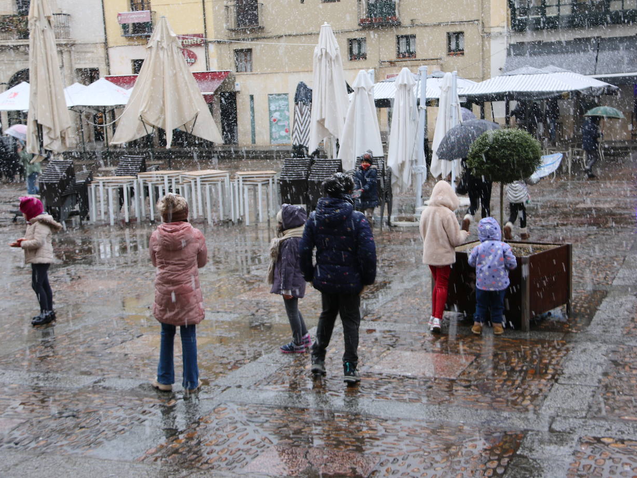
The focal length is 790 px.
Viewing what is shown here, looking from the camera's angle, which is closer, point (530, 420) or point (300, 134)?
point (530, 420)

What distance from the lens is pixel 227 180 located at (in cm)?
1436

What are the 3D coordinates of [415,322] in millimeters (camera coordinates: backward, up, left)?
(-7576, -805, -928)

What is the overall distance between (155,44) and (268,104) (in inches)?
837

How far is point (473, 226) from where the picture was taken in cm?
1274

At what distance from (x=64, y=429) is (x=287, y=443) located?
5.05 feet

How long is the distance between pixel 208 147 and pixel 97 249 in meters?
24.3

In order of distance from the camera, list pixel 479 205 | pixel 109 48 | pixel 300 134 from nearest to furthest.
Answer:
pixel 479 205 → pixel 300 134 → pixel 109 48

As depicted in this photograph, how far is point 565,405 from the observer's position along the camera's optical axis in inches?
209

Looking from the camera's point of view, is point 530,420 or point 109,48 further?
point 109,48

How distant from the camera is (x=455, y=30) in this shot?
110 feet

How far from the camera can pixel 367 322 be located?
7669 mm

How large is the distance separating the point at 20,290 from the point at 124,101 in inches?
819

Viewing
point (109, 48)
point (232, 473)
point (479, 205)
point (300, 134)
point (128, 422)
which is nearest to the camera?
point (232, 473)

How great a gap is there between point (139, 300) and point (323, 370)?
344 centimetres

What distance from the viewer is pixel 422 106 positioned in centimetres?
1376

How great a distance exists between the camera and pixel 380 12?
34.0 m

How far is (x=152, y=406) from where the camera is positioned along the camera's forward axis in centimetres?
562

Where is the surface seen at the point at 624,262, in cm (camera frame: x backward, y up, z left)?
(-988, -29, -385)

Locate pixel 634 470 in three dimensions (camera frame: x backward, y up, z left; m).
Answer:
(-4.29, -1.27, -1.72)

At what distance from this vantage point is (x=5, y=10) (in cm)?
3825

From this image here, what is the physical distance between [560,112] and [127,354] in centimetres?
2937

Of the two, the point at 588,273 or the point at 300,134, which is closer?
the point at 588,273
